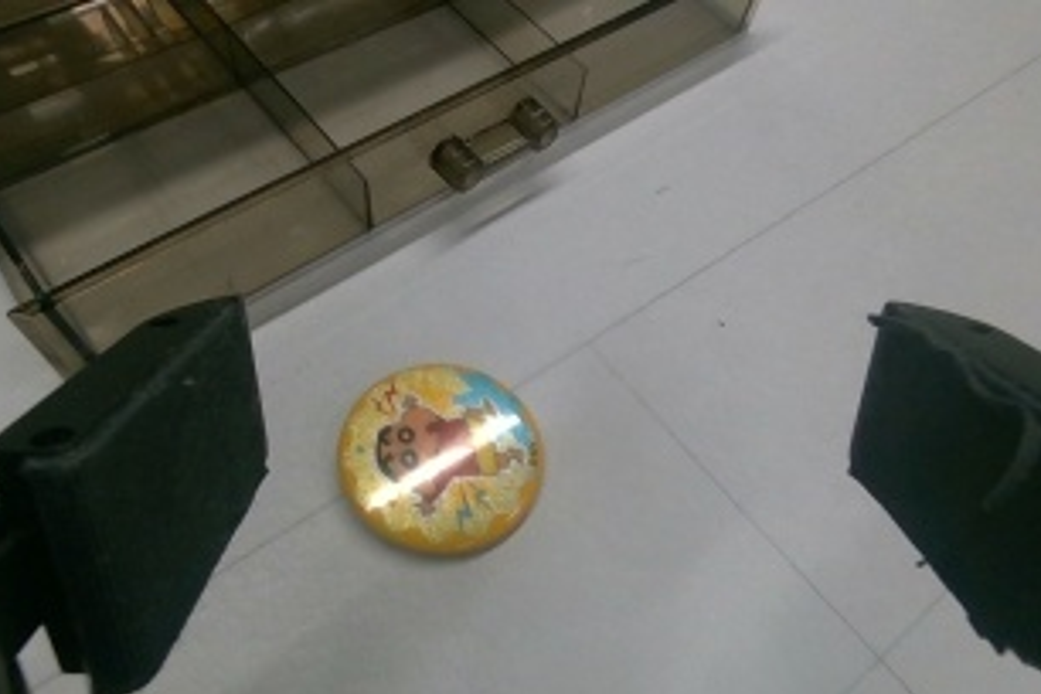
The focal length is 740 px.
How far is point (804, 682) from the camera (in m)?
0.145
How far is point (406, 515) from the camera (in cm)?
15.0
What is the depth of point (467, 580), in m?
0.149
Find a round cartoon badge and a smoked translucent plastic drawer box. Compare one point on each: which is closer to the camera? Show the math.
Round cartoon badge: pixel (443, 454), depth ≈ 15.6 cm
Smoked translucent plastic drawer box: pixel (171, 144), depth ≈ 20.0 cm
Comparison: 15.6 < 20.0
Answer: round cartoon badge
